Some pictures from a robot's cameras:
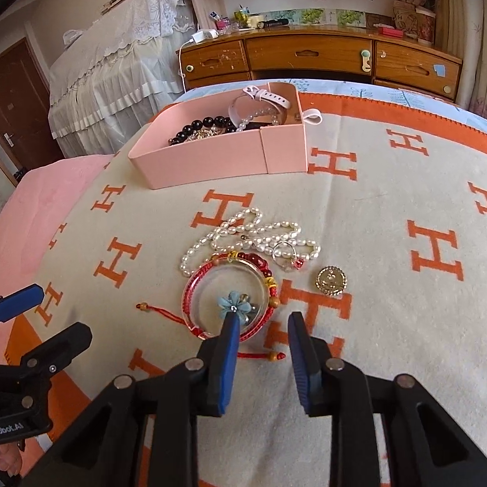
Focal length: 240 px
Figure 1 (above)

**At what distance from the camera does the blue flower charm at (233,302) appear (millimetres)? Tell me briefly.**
134 mm, roughly.

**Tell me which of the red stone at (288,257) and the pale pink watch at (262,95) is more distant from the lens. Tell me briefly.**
Looks like the pale pink watch.

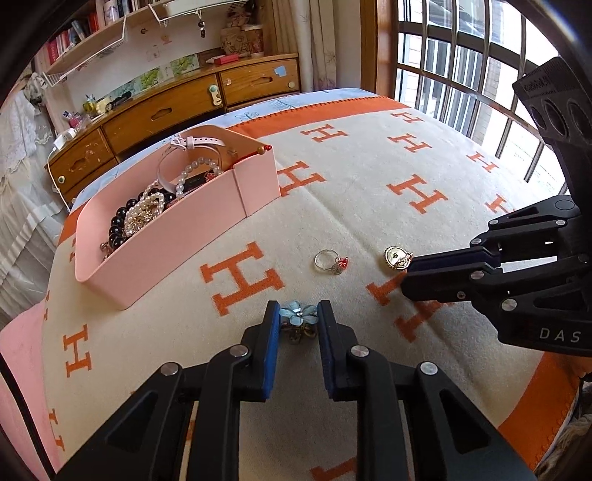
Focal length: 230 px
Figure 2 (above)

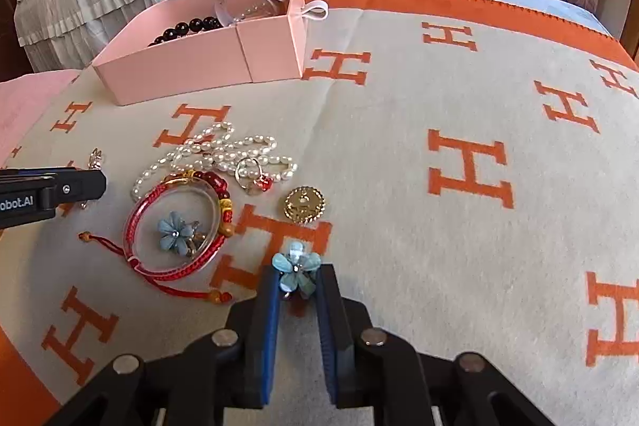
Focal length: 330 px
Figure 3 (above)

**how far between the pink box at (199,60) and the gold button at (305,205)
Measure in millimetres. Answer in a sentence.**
I get 139 mm.

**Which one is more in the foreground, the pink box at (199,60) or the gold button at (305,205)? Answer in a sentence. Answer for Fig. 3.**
That's the gold button.

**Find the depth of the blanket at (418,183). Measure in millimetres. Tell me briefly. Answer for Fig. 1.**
Around 177 mm.

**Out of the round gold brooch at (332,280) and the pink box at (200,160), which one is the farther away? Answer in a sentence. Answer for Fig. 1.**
The pink box is further.

